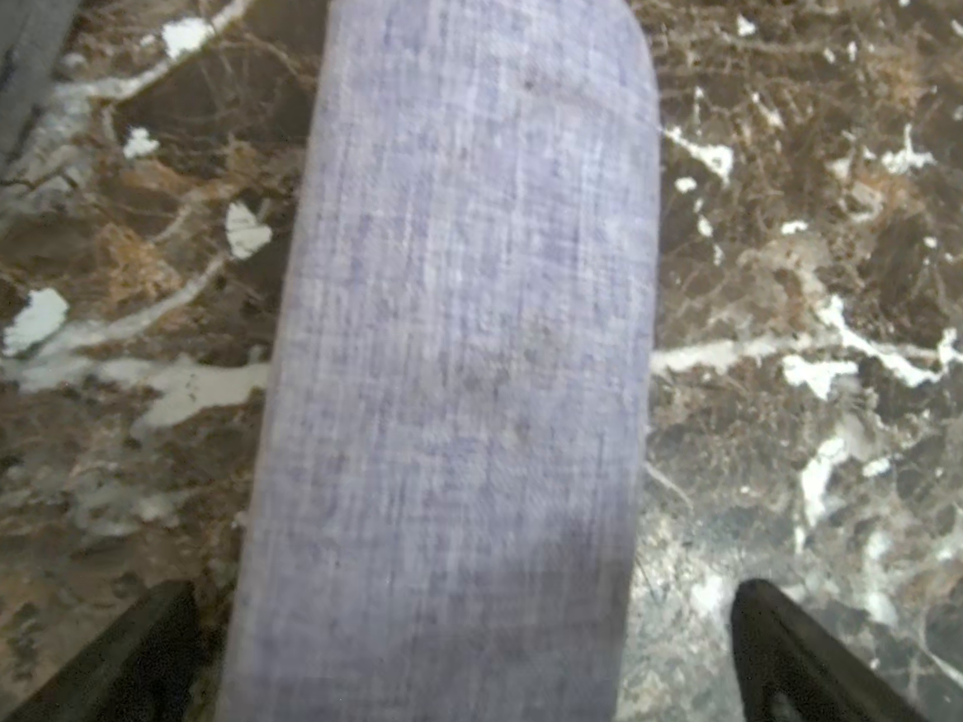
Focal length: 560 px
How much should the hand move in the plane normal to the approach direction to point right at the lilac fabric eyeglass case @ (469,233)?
Right by 0.2 centimeters, then up by 5.9 centimeters.
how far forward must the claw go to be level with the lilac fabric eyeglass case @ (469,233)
1.5 centimeters.
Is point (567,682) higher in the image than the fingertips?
No.
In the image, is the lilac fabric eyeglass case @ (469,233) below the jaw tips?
No.
